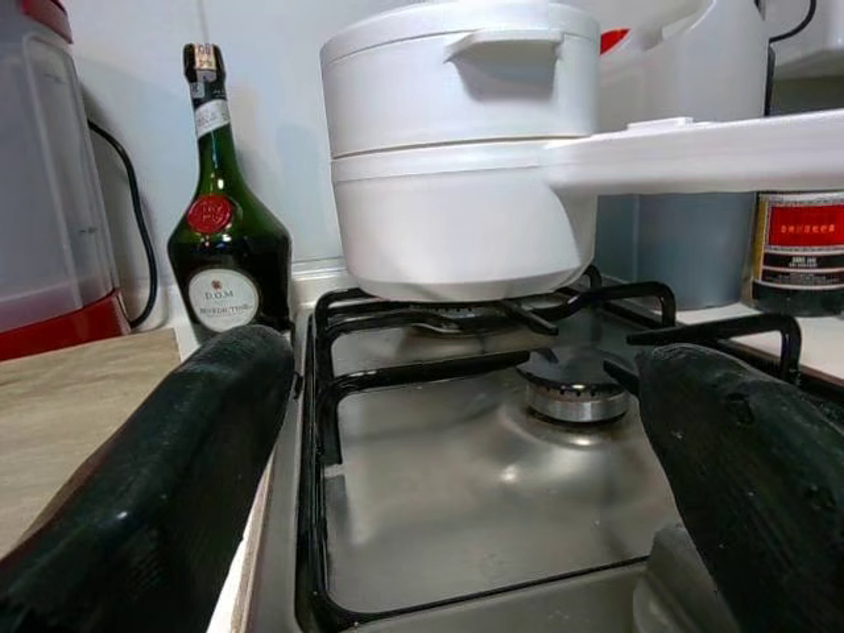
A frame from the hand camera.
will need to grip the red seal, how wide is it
roughly 0.035 meters

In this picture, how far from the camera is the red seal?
roughly 0.426 meters

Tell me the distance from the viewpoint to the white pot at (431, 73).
roughly 0.297 meters

